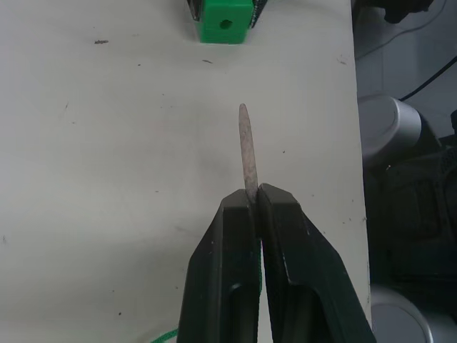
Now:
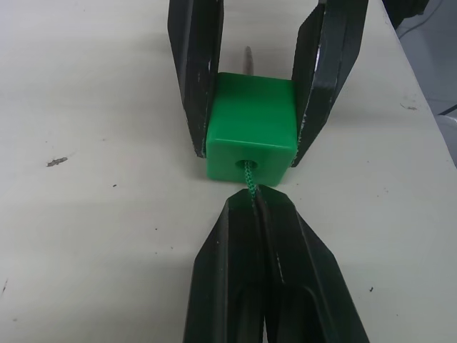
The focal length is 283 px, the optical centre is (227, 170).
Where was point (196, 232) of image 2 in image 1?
[185, 99]
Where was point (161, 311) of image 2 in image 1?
[158, 133]
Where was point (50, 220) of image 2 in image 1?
[95, 74]
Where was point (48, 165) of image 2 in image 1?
[95, 42]
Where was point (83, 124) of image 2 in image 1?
[120, 23]
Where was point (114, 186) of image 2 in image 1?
[137, 64]
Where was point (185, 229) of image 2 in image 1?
[179, 96]
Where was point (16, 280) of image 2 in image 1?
[74, 101]
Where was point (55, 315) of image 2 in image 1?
[97, 123]
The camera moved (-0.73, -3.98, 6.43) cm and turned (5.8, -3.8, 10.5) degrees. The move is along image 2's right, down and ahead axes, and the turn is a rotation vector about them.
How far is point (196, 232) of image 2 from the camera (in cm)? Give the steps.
Same point in image 1: (185, 99)
Lens distortion: small
Without the rotation = (185, 99) rotated by (-5.8, 3.8, -10.5) degrees = (195, 136)
Disparity in y = 136 - 232 = -96 px
Pixels from centre = 136 - 170 = -34 px
Depth = (focal length * move down - pixels from centre * move ahead) / disparity = (283 * (-3.98) - (-34) * 6.43) / (-96) = (-1126.34 - (-218.62)) / (-96) = -907.72 / (-96) = 9.5 cm
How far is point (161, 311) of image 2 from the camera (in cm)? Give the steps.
Same point in image 1: (158, 133)
Lens distortion: small
Without the rotation = (158, 133) rotated by (-5.8, 3.8, -10.5) degrees = (175, 173)
Disparity in y = 173 - 311 = -138 px
Pixels from centre = 173 - 170 = 3 px
Depth = (focal length * move down - pixels from centre * move ahead) / disparity = (283 * (-3.98) - 3 * 6.43) / (-138) = (-1126.34 - 19.29) / (-138) = -1145.63 / (-138) = 8.3 cm
